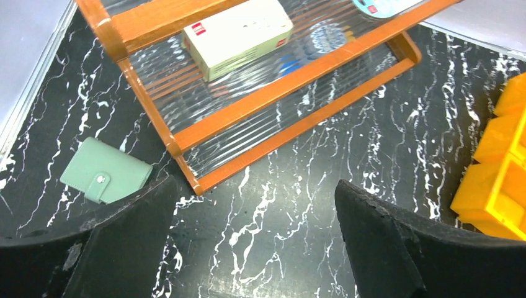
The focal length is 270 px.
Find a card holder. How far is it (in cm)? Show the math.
Pixel: (106, 171)
Edges: (92, 200), (119, 150)
Apparent size = sqrt((119 - 92)**2 + (200 - 150)**2) = 57 px
Real size ~ 8.1 cm
Distance from the camera = focal length * real size / apparent size = 270 * 8.1 / 57 = 38.4 cm
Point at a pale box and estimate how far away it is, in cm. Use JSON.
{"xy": [238, 35], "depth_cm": 27.8}
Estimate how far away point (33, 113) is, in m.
0.41
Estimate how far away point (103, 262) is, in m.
0.08
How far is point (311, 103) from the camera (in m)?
0.49
